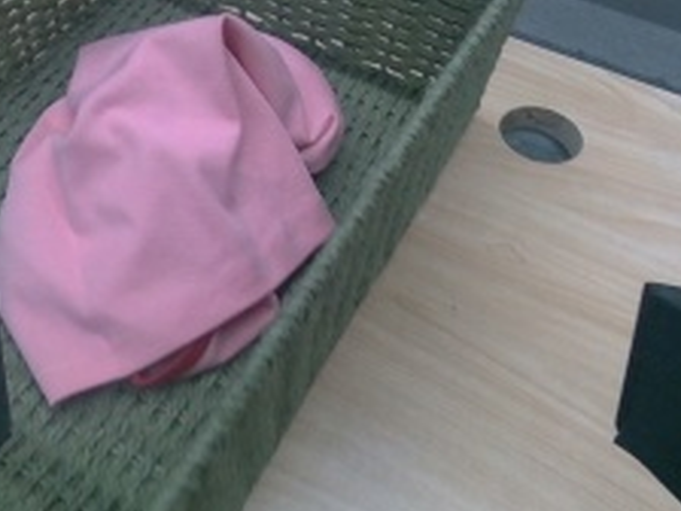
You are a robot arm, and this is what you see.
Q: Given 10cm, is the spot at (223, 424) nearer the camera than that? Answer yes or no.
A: No
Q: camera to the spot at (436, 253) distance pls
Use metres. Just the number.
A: 0.355
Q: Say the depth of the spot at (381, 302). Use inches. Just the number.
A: 13.1
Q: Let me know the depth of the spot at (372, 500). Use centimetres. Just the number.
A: 27.6
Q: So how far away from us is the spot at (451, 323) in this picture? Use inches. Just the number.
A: 13.0
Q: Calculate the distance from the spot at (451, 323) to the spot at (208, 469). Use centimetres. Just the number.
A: 18.7
